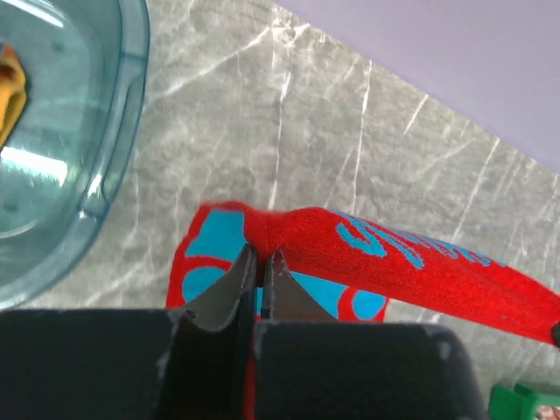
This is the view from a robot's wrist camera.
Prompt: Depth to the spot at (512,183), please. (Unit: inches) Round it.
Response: 20

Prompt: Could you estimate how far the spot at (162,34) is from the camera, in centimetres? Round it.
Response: 29

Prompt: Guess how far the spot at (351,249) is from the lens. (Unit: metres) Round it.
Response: 0.17

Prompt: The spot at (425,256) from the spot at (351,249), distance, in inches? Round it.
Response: 2

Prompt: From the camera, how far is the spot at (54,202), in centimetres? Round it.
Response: 27

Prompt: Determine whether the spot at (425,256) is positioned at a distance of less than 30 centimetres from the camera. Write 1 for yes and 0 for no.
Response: 1

